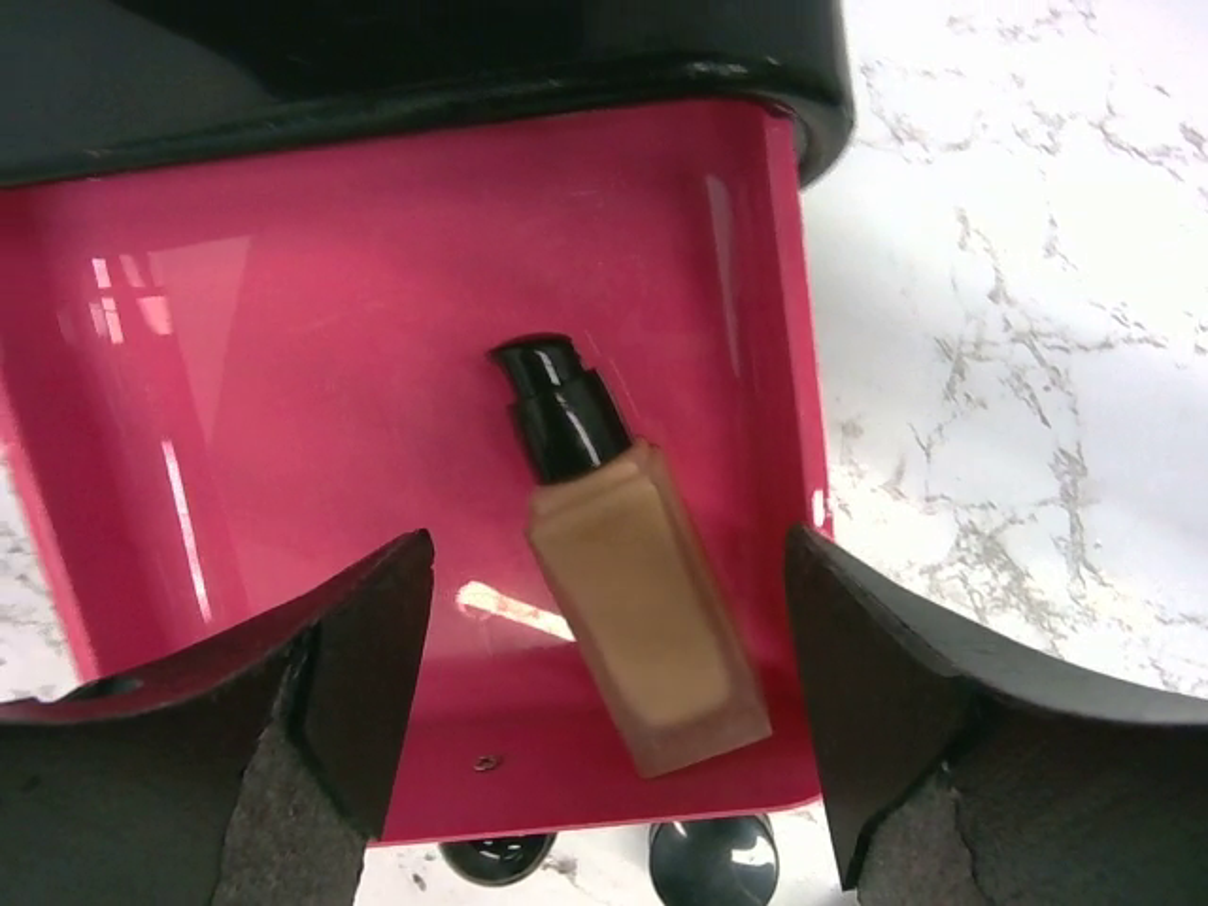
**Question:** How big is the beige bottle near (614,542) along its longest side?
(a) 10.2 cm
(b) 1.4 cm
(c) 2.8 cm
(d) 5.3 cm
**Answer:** (a) 10.2 cm

